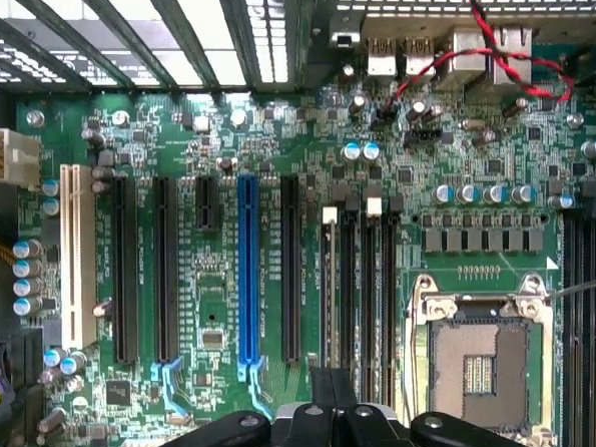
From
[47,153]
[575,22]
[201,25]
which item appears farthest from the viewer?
[47,153]

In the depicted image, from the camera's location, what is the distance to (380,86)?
0.657 feet

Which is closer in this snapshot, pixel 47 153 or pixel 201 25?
pixel 201 25

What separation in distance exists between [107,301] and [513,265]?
0.21 m

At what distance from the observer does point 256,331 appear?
7.68 inches

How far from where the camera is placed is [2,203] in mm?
191

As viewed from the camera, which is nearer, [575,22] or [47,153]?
[575,22]

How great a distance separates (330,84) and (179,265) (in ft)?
0.39

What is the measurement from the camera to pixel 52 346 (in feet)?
0.64

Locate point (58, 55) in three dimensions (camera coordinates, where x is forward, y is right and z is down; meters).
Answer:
(0.161, -0.098, -0.068)

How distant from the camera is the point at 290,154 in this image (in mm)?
201

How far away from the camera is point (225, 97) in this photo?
20.1 centimetres

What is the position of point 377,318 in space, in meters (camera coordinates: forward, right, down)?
(0.198, 0.040, 0.048)

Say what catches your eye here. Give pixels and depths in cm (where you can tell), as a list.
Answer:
- red wire [502, 58]
- CPU socket [482, 368]: 19.9 cm

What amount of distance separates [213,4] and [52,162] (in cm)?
12.6

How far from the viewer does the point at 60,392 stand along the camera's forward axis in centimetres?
19.7

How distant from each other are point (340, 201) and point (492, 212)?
0.259ft

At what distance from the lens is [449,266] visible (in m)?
0.20
